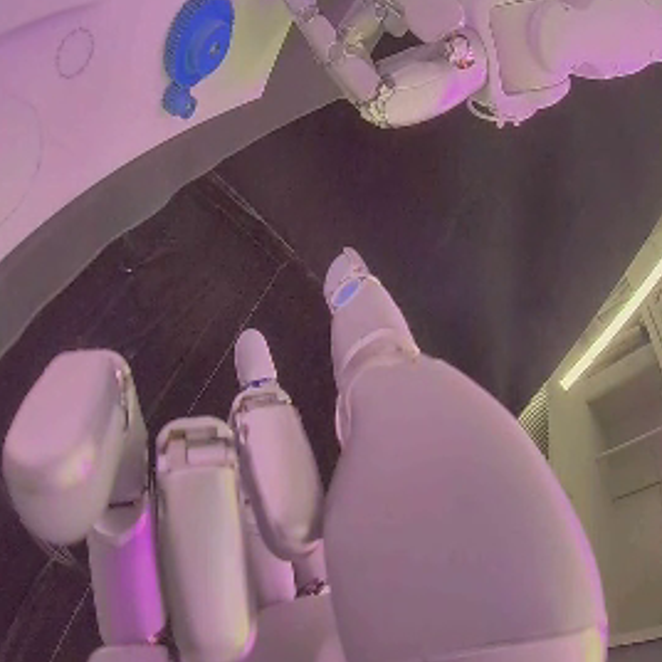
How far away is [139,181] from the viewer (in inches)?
10.16

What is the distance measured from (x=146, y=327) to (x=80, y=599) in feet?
1.644

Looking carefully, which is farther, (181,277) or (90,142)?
(181,277)

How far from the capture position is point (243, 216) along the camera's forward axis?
95.2 cm

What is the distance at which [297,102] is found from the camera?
49.0cm

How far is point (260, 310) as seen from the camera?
0.914 metres

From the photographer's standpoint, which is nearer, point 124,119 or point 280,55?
point 124,119

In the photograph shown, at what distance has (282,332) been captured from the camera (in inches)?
36.99

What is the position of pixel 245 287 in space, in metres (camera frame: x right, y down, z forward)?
(-0.234, -0.098, 0.907)

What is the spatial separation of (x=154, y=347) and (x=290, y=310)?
15.55 inches

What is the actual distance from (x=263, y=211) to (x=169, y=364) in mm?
460

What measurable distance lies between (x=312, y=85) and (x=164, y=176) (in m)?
0.308

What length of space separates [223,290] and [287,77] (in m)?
0.547

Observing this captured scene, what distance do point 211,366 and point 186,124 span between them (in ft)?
1.901

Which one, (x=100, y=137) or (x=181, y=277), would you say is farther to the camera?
(x=181, y=277)

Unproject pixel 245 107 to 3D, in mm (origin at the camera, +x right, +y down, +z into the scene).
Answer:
(-99, -210, 356)

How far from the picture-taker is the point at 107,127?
18.3cm

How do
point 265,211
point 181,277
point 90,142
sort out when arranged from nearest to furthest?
point 90,142 < point 181,277 < point 265,211

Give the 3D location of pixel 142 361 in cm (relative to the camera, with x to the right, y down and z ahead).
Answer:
(-42.7, 4.5, 68.8)

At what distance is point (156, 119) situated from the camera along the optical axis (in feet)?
0.746

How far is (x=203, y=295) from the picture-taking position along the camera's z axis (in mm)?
826

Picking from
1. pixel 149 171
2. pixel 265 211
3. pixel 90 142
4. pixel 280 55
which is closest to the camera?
pixel 90 142

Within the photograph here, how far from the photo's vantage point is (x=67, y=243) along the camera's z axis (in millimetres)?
208
